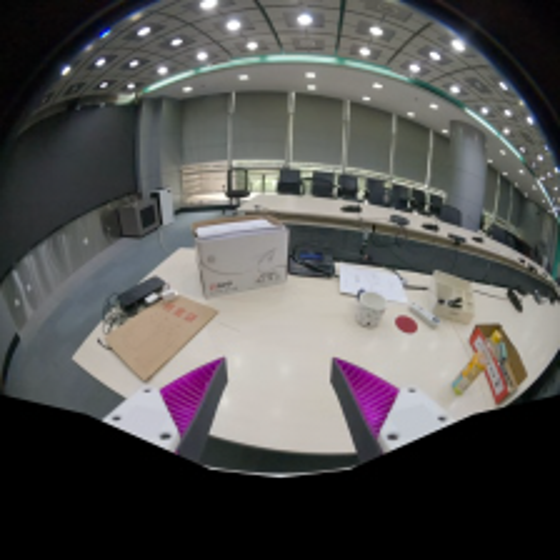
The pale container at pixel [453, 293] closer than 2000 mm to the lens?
Yes.
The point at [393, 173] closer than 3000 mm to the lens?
No.
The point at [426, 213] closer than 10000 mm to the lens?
Yes.
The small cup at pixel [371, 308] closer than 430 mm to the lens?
No.
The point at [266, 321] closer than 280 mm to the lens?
No.
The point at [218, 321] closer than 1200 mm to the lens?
Yes.
